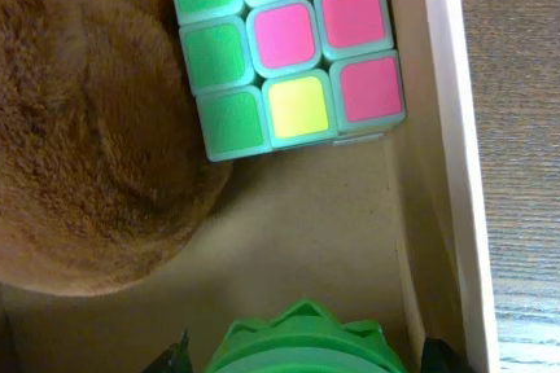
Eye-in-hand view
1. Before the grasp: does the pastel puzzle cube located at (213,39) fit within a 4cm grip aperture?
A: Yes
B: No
A
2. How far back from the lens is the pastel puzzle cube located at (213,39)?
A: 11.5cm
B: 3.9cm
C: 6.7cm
A
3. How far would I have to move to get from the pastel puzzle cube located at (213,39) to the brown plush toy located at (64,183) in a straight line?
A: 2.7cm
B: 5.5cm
B
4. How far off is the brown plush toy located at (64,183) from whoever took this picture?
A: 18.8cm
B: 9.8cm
B
